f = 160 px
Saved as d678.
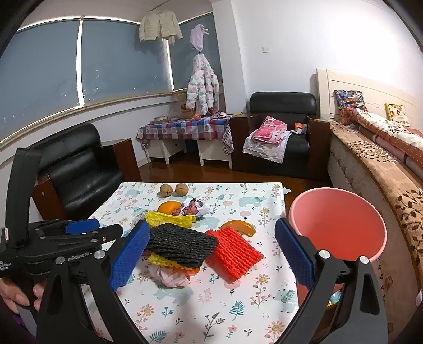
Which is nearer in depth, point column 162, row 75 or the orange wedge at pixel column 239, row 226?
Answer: the orange wedge at pixel column 239, row 226
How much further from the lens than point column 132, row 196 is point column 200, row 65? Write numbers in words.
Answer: one hundred twelve centimetres
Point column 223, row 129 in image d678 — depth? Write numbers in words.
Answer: one hundred fifty-three centimetres
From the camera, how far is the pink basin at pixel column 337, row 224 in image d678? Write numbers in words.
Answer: thirty-one centimetres
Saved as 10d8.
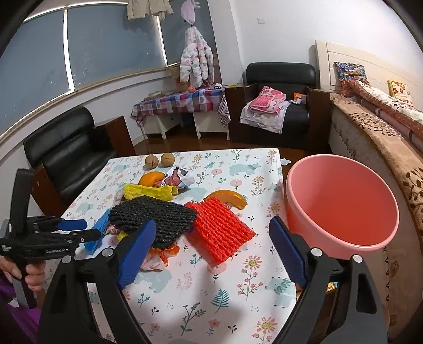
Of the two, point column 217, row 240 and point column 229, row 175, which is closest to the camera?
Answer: point column 217, row 240
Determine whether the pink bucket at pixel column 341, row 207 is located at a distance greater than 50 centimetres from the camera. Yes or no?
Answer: no
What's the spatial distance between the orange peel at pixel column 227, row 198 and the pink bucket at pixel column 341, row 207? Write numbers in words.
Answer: twenty-eight centimetres
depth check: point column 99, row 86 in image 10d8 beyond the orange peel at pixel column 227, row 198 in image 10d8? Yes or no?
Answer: yes
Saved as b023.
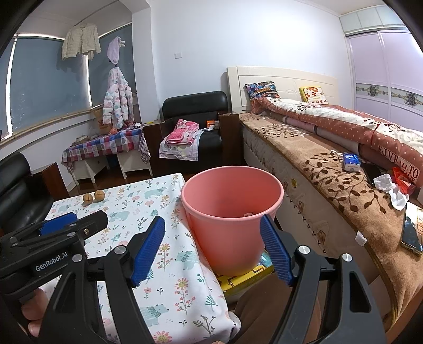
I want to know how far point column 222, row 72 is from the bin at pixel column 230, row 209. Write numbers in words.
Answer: one hundred ninety-four centimetres
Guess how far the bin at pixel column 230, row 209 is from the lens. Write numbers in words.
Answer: forty-eight centimetres
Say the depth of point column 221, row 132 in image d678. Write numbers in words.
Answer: one hundred fifty-five centimetres
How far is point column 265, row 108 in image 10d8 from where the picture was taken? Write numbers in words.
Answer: one hundred seventeen centimetres
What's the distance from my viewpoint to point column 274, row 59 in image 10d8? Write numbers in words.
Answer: one hundred forty-six centimetres
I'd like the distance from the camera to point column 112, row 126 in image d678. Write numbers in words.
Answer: one hundred sixty-five centimetres
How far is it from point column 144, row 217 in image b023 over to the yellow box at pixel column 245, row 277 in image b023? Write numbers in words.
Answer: thirty centimetres
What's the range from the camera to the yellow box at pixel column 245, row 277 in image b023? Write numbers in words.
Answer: thirty-seven centimetres
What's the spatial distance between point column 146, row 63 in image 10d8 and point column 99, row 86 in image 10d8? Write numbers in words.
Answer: eighty-five centimetres
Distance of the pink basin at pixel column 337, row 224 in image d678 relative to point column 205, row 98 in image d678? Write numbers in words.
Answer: one hundred seventy-eight centimetres
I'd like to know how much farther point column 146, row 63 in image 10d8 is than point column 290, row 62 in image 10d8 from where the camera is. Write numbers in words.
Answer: forty-two centimetres
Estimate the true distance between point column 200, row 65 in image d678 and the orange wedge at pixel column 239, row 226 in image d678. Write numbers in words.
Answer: one hundred eighty-nine centimetres
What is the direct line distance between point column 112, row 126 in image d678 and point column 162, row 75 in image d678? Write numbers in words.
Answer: one hundred nineteen centimetres
